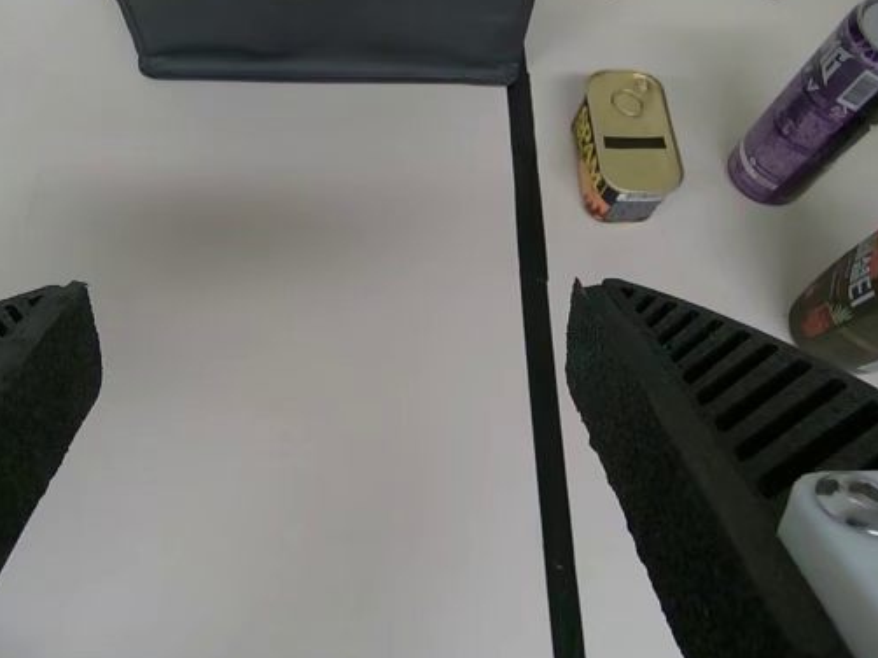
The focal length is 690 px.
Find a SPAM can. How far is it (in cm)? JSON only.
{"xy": [628, 151], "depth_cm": 46.2}
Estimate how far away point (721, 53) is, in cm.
56.0
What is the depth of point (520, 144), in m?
0.518
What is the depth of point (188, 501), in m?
0.408
